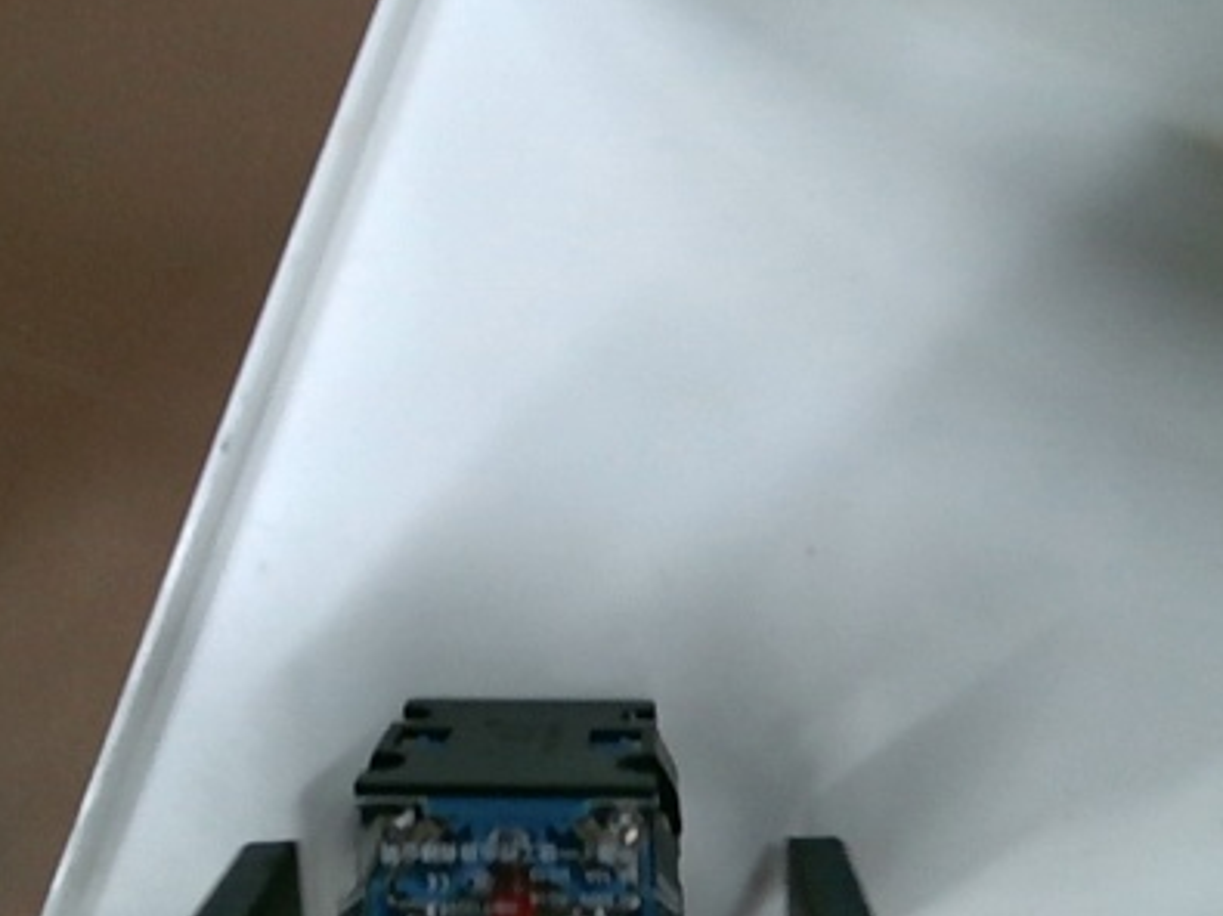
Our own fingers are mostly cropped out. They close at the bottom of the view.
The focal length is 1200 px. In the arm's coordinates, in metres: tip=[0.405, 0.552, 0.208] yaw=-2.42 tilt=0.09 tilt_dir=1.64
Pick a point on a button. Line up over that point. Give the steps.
Button: at (515, 895)
Going straight down, the gripper lands at: (541, 886)
Offset right in the picture ~ 0.001 m
Offset up in the picture ~ 0.019 m
Picture right, in the arm's axes = (cos(yaw), sin(yaw)) = (cos(-2.42), sin(-2.42)) = (-0.751, -0.661)
Picture up, in the arm's axes = (-sin(yaw), cos(yaw)) = (0.661, -0.751)
Move = offset right * picture right + offset up * picture up = 0.001 * (-0.751, -0.661) + 0.019 * (0.661, -0.751) = (0.012, -0.015) m
Goal = tip + move = (0.405, 0.552) + (0.012, -0.015) = (0.417, 0.537) m
Distance to move = sqrt(0.012**2 + (-0.015)**2) = 0.019 m
Lined up before moving (within 0.02 m)? 0.019 < 0.02, so yes
